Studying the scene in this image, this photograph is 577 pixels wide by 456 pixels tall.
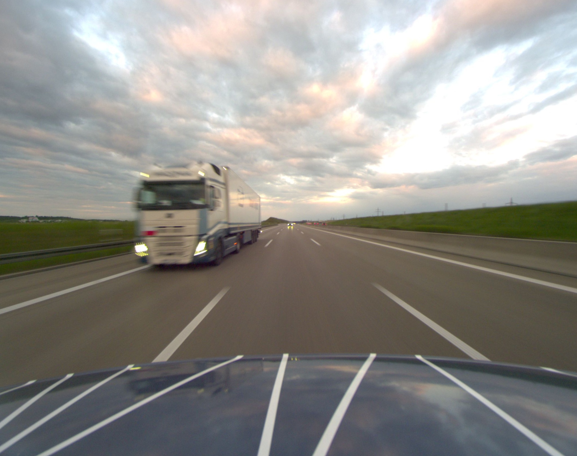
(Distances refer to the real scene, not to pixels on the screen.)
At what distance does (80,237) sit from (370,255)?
1582 centimetres

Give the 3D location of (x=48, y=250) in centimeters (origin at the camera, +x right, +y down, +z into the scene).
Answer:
(-961, 90, 1025)

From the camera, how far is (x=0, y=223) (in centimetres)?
1092

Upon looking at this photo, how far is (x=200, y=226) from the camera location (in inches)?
329

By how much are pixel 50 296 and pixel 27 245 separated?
762 cm

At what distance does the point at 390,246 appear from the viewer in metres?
16.2

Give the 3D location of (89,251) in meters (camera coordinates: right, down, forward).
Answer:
(-8.84, 1.02, 11.35)

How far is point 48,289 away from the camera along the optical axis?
7.02 metres

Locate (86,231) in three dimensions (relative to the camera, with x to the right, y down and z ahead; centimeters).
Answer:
(-1233, 19, 1559)

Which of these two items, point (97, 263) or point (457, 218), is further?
point (457, 218)

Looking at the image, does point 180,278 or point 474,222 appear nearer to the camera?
point 180,278

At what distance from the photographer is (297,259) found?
11.9 m

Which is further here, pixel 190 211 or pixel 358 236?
pixel 358 236

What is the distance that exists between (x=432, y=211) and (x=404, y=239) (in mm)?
54330

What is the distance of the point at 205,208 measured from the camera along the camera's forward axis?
8.46 m

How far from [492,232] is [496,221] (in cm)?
341

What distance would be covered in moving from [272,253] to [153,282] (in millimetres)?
6692

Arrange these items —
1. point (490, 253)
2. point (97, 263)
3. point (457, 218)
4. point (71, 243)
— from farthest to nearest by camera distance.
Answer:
point (457, 218) → point (71, 243) → point (97, 263) → point (490, 253)

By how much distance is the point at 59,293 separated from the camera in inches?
257

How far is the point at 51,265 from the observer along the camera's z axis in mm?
10055

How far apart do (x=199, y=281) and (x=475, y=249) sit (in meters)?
9.85

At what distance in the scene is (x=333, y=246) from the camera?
17.5 meters

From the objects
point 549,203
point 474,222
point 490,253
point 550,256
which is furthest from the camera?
point 474,222
